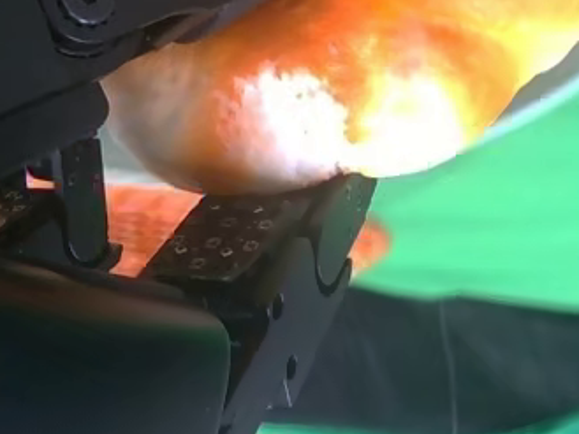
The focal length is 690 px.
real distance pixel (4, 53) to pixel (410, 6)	0.059 metres
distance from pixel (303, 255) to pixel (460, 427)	1.010 metres
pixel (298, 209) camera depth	0.111 metres
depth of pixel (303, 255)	0.105 metres
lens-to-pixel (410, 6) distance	0.100 metres
